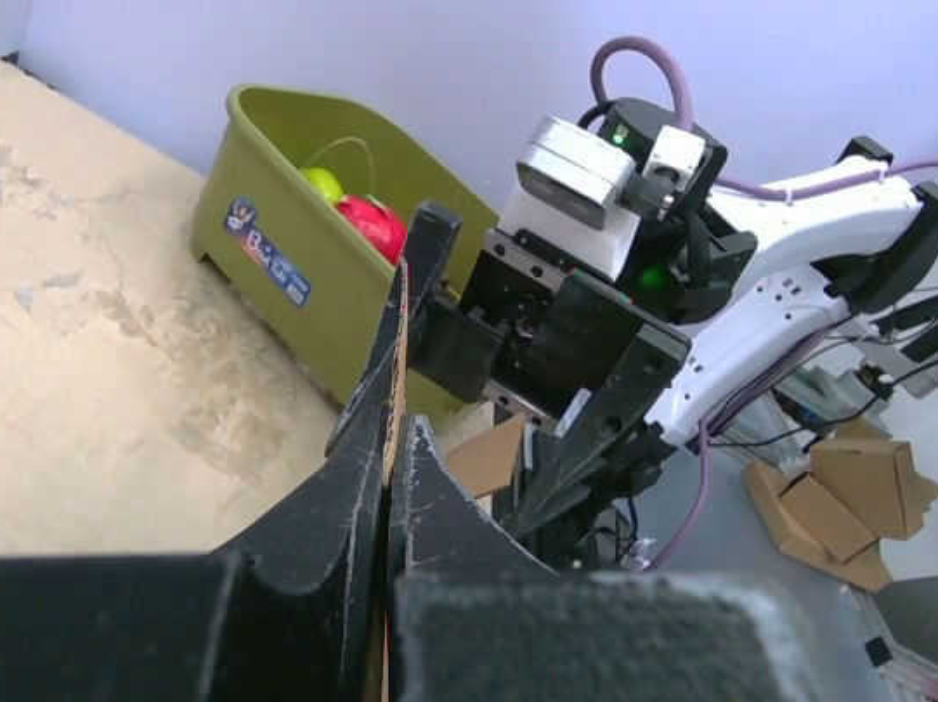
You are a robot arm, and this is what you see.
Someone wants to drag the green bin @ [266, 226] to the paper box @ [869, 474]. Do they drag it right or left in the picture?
right

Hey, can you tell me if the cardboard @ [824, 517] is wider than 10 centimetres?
nope

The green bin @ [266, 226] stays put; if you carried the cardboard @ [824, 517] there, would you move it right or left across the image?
left

